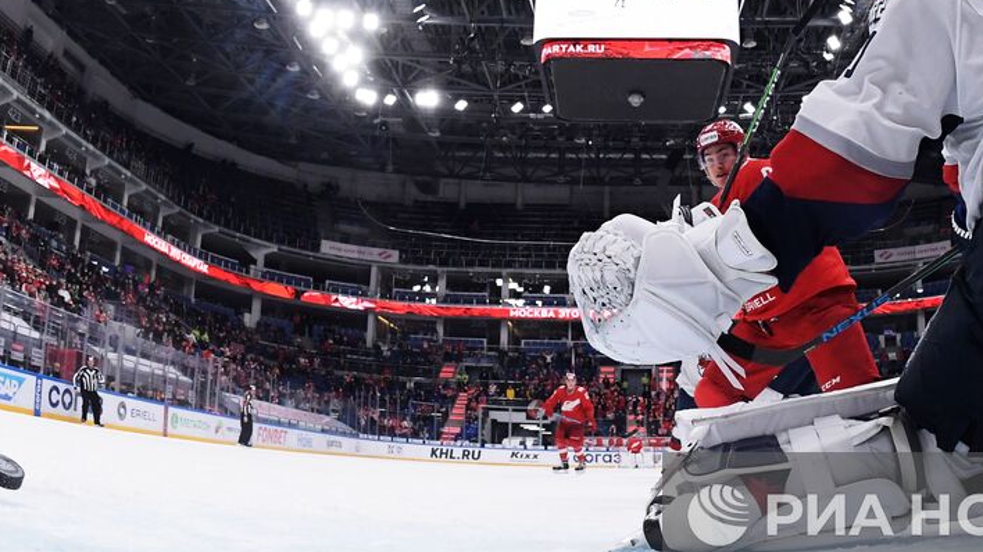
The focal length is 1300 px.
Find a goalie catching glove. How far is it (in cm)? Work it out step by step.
Position in the image: (667, 285)
Edges: (575, 300), (775, 266)
Size in the image = sqrt((775 - 575)**2 + (300 - 266)**2) = 203 px
True size ~ 35.1 cm
Distance = focal length * true size / size in the image = 1300 * 35.1 / 203 = 224.8 cm
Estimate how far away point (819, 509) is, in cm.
220.7
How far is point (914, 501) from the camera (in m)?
2.147
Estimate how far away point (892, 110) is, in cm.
207.4
